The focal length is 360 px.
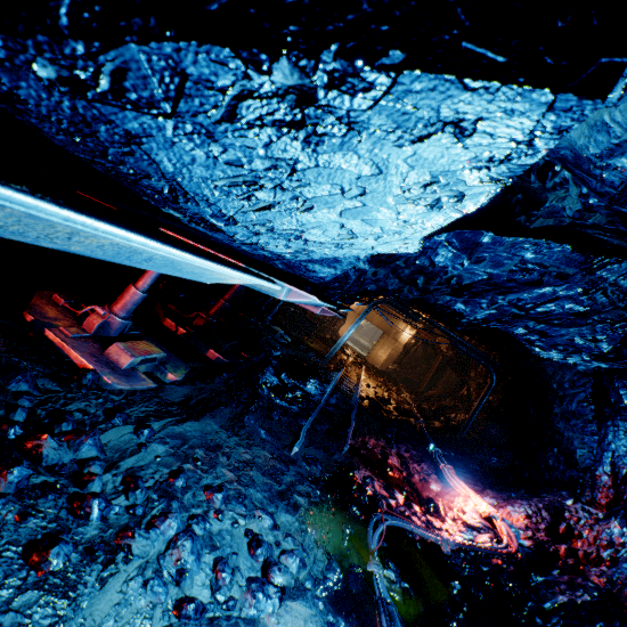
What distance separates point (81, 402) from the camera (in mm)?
3578

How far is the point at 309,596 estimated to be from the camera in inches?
130

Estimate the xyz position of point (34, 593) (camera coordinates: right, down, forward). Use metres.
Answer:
(-1.54, 1.55, 1.93)

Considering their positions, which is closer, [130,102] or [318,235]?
[130,102]

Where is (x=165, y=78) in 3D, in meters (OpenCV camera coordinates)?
(-0.22, -0.34, 0.53)

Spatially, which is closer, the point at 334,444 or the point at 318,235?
the point at 318,235

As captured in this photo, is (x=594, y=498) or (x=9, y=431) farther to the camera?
(x=594, y=498)

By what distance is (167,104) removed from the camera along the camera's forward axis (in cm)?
58

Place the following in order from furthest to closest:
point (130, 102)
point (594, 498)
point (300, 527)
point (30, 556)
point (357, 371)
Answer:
point (357, 371), point (594, 498), point (300, 527), point (30, 556), point (130, 102)

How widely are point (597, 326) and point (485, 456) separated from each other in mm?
8258

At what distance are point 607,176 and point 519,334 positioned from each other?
105 inches

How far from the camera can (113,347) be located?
4505mm

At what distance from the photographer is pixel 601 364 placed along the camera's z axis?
194 inches

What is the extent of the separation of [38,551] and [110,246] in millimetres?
2202

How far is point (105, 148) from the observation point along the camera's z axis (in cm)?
69

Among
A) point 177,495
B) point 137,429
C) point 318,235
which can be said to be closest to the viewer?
point 318,235

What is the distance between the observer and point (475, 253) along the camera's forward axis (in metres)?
4.86

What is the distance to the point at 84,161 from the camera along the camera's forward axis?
0.82 meters

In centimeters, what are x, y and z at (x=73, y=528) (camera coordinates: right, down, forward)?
(-166, 148, 242)

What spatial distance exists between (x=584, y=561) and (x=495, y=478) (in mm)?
4829

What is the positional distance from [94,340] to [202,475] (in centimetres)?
228

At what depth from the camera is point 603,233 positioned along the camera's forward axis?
4498 millimetres

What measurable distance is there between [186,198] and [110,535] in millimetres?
2785
